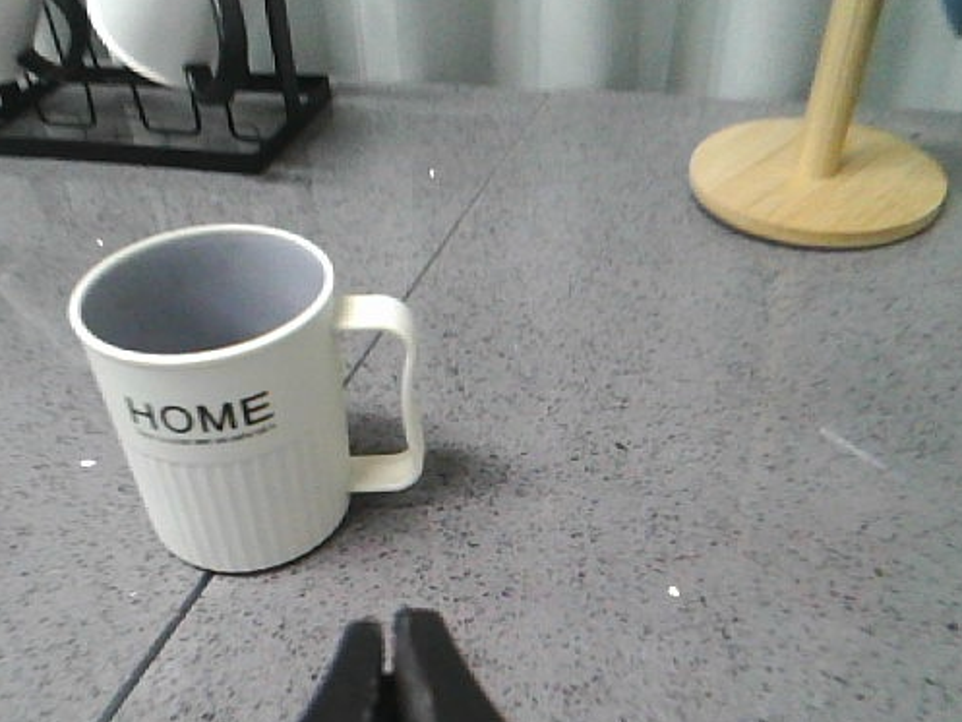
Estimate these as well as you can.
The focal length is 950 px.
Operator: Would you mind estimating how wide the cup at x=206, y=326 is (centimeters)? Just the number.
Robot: 10.0
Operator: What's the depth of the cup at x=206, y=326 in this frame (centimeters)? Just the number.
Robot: 33.7
